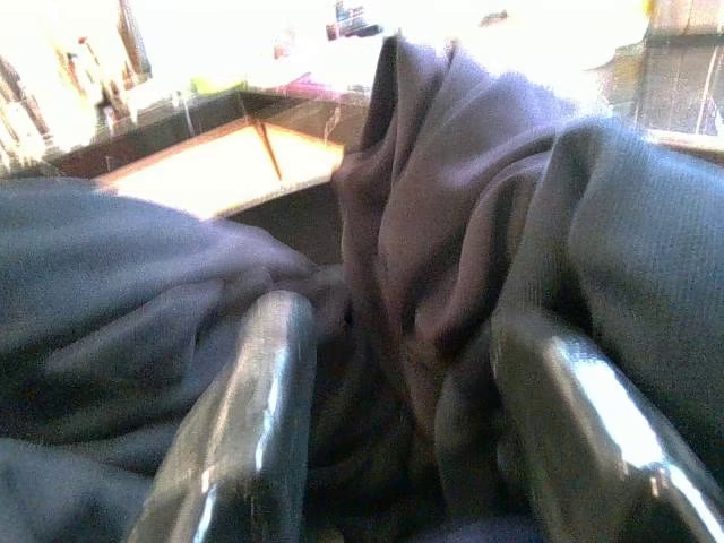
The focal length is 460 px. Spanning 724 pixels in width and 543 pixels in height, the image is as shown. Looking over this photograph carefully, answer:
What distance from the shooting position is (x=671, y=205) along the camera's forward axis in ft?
0.233

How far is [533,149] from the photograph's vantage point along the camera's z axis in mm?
112

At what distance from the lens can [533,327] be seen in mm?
81

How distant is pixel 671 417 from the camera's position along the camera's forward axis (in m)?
0.066

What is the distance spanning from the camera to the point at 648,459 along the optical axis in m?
0.055

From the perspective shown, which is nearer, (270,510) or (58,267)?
(270,510)

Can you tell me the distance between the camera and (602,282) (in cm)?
7.6

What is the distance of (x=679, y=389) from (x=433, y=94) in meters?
0.098

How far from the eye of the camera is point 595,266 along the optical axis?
0.077 metres

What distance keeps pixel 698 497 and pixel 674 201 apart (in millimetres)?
42

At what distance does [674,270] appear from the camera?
67 millimetres

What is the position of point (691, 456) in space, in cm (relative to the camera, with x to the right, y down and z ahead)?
(4.0, 2.3, 5.6)

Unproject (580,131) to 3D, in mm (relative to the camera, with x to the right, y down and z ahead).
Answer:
(41, -27, 88)

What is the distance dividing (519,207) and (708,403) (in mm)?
52

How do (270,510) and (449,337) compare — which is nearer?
(270,510)

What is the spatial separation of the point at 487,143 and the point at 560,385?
0.074 metres

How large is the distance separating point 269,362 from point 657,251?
0.198 ft

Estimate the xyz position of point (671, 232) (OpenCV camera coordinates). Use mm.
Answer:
(46, -6, 69)

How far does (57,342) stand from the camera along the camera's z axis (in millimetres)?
95

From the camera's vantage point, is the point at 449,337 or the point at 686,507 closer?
the point at 686,507

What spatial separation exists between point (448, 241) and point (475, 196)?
0.014 metres
